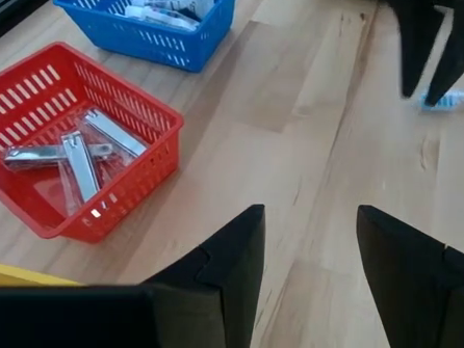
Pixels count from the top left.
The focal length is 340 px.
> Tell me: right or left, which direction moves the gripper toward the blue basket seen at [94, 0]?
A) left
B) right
A) left
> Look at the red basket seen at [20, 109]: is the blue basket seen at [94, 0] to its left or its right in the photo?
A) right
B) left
A) right
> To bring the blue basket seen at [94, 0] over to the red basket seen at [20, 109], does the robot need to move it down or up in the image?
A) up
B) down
B) down
